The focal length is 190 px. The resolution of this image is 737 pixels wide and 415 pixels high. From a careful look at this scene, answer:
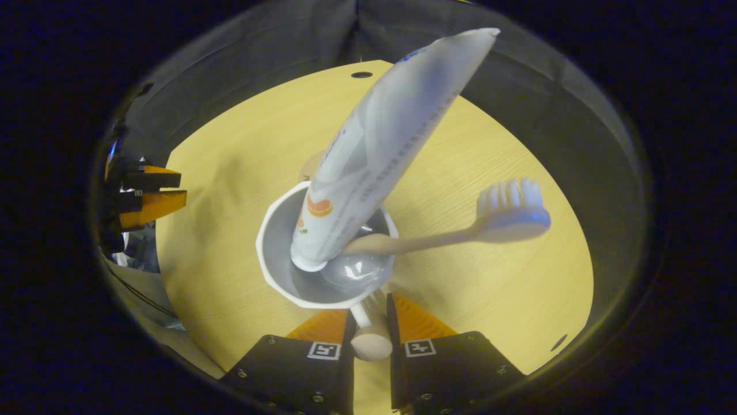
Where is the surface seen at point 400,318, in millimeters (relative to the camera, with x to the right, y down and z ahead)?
(20, 79, 102)

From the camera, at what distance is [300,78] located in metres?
0.35

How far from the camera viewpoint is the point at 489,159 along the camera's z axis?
0.23 m

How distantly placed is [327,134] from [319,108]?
9.1cm

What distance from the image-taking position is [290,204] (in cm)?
10.7

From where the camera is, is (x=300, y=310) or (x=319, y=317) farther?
(x=300, y=310)

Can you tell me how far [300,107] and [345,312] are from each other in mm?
375

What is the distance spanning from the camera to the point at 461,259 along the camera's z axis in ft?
0.58

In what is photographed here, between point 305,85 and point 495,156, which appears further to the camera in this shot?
point 305,85

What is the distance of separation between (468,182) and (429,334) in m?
0.20

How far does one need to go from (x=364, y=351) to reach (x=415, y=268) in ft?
0.39

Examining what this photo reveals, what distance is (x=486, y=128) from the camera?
0.26 m

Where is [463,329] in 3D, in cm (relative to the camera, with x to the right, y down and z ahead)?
(10.3, 14.6, 14.3)

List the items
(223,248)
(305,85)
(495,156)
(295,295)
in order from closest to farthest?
(295,295) → (223,248) → (495,156) → (305,85)

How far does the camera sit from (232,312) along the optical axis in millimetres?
156

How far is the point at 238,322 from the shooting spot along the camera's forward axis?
151 mm

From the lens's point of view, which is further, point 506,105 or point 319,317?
point 506,105

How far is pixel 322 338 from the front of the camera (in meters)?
0.08

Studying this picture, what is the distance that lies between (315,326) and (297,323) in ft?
0.32

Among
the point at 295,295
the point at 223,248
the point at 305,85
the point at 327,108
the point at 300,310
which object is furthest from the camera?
the point at 305,85

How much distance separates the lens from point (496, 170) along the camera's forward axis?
22.1cm

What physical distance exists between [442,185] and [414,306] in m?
0.16

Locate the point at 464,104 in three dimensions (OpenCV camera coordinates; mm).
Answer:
(200, -257, 287)
